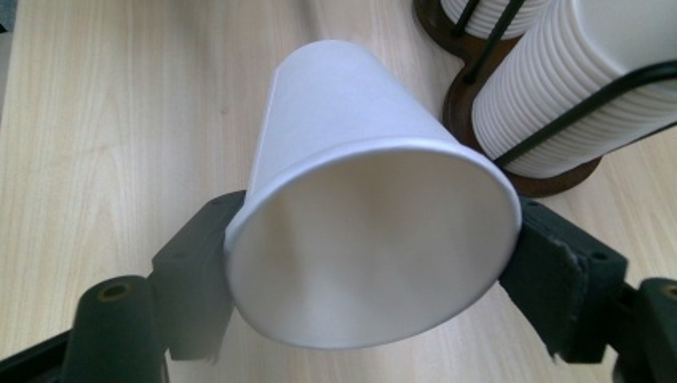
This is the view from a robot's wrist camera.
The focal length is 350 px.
Tell me whether point (427, 99) is closer to the camera than point (559, 236). Write 1 for yes and 0 for no.
Answer: 0
Point (559, 236) to point (273, 43), how far in millimetres?
Answer: Looks like 235 millimetres.
What is the range offset of point (425, 275) behind point (585, 327) in millimetres?
Answer: 30 millimetres farther.
Give me the range from the camera to point (208, 364). [millimetres]
Answer: Looks like 195 millimetres.
Along the viewing direction, how far away is point (96, 82) in millimetres?
Answer: Point (96, 82) sits about 241 millimetres away.
how far away is point (273, 43) from the camera in this shot
[millimetres]
Answer: I'd estimate 254 millimetres.
